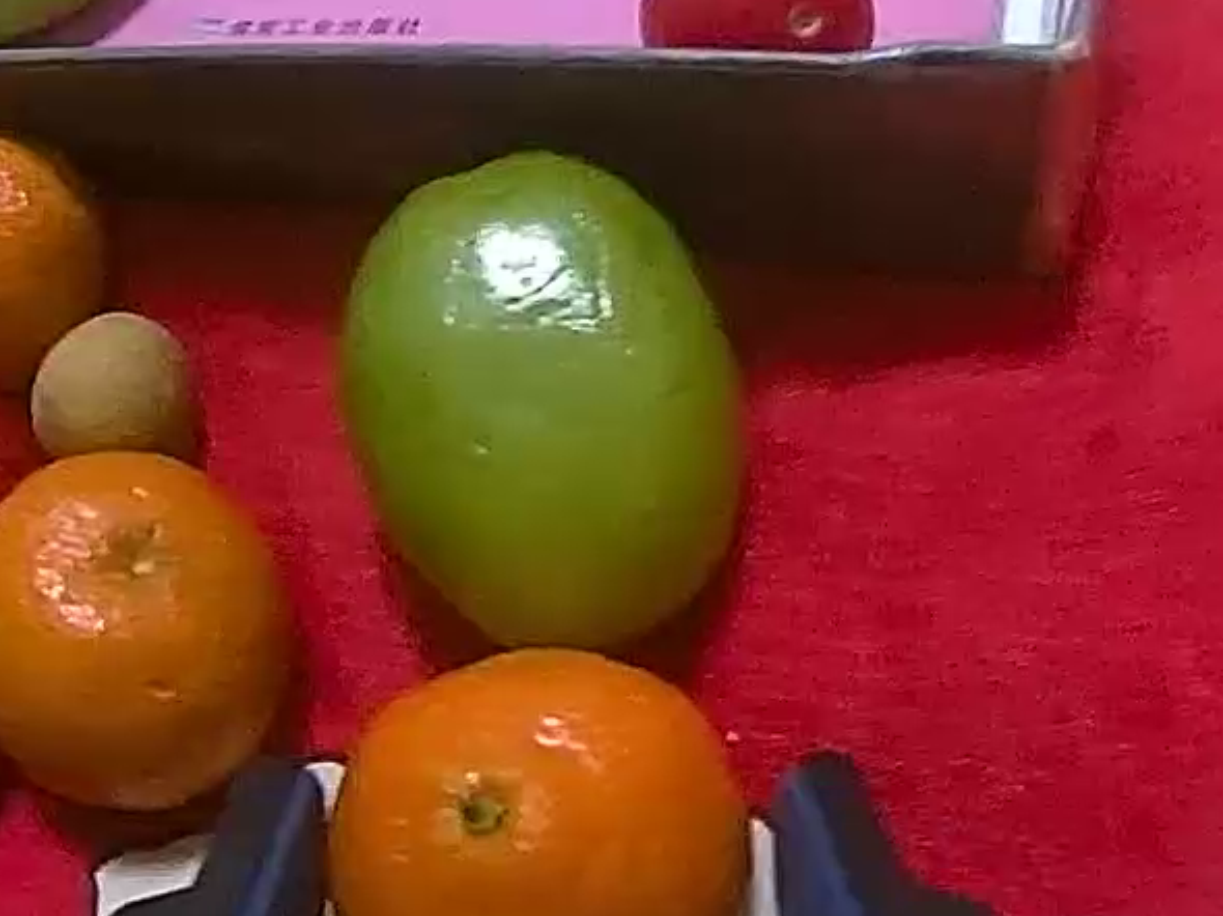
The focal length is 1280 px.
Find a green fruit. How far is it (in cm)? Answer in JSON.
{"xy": [539, 390], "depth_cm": 12.6}
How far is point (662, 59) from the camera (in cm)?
12.7
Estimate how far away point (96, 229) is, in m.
0.170
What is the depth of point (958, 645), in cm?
12.5
